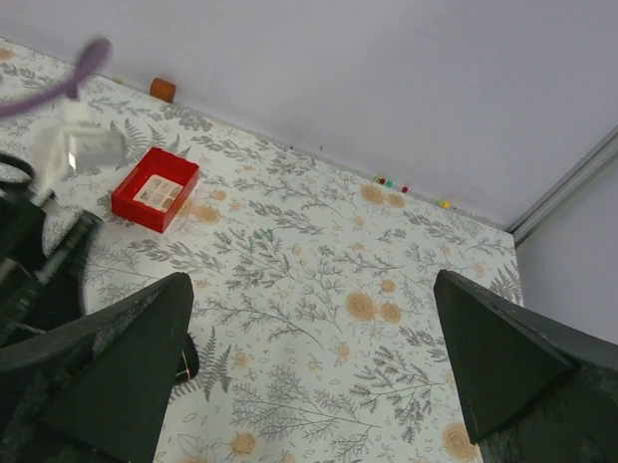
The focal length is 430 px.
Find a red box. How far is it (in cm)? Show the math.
Location: (159, 163)
Endpoints: (129, 173), (182, 205)
Apparent span = √((182 − 129)² + (205 − 173)²) = 62 px
Real span ≈ 7.4 cm
Depth = focal length × real span / apparent span = 430 × 7.4 / 62 = 51.3 cm
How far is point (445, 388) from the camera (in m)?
0.498
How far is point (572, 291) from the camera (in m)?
0.584
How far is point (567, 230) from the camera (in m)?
0.634
